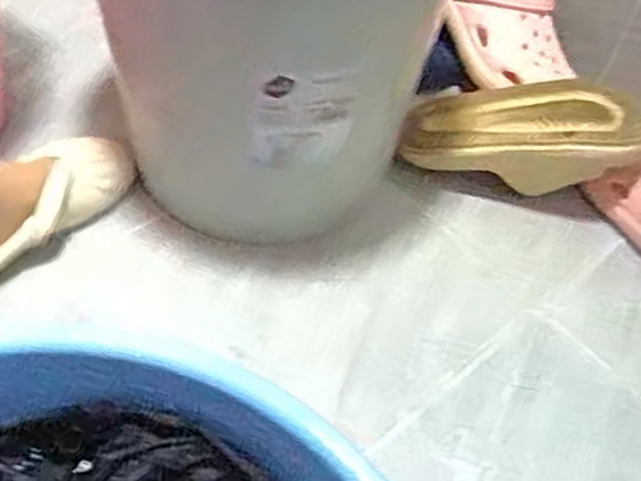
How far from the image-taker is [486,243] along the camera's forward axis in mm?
769

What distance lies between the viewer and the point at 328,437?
0.44 meters

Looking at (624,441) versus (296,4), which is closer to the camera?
(296,4)

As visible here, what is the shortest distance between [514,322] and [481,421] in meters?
0.11

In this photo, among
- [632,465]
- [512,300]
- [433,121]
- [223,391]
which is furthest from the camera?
[433,121]

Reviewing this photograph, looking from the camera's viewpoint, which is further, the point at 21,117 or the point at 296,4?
the point at 21,117

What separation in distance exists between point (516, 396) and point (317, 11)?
379 millimetres

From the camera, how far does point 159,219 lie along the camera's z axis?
749 mm

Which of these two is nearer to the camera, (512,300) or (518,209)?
(512,300)

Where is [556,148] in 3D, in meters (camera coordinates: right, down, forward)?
(0.230, -0.090, 0.742)

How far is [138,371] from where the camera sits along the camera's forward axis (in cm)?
46.5

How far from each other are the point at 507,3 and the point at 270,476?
0.65 m

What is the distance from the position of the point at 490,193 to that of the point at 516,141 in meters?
0.08

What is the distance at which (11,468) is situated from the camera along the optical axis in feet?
1.57

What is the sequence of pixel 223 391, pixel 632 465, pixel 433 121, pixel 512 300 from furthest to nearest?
1. pixel 433 121
2. pixel 512 300
3. pixel 632 465
4. pixel 223 391

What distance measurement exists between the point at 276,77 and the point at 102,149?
0.28 meters

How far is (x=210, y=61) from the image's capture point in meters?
0.55

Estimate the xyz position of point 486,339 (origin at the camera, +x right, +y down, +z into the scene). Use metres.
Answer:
(0.152, 0.091, 0.700)

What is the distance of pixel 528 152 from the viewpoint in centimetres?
74.7

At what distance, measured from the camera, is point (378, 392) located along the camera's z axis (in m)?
0.66

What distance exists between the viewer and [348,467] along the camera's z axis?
432mm

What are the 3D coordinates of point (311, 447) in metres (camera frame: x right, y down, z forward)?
(-0.005, 0.120, 0.443)

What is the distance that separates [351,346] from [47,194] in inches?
11.91
